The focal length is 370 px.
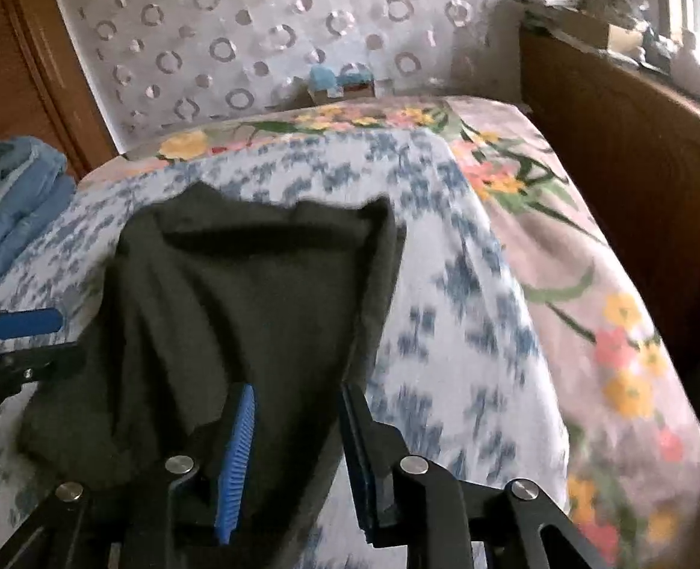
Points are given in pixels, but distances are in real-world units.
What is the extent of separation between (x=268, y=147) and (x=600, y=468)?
551 mm

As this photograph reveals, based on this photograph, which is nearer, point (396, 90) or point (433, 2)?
point (433, 2)

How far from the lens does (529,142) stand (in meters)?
0.922

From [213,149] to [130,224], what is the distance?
0.978 metres

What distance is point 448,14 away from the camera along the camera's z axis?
1.483m

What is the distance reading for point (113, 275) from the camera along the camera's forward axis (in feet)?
0.755

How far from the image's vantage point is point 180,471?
0.065 metres

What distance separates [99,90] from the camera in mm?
1698

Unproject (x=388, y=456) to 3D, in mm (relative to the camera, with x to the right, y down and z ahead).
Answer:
(10, 41, 83)

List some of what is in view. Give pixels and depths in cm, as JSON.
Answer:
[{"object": "patterned curtain", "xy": [268, 0], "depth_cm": 147.0}, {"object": "folded blue garment", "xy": [4, 205], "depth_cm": 30.9}]

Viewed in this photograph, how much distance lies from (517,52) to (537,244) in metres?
1.608

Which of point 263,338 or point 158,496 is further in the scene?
point 263,338

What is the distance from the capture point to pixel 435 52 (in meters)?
1.631

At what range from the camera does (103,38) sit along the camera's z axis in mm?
1471

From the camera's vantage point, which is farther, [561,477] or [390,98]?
[390,98]

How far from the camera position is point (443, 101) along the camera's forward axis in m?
1.219

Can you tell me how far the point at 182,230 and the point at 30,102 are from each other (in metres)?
1.201

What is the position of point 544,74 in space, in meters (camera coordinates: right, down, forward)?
(0.965, -1.002, 1.433)
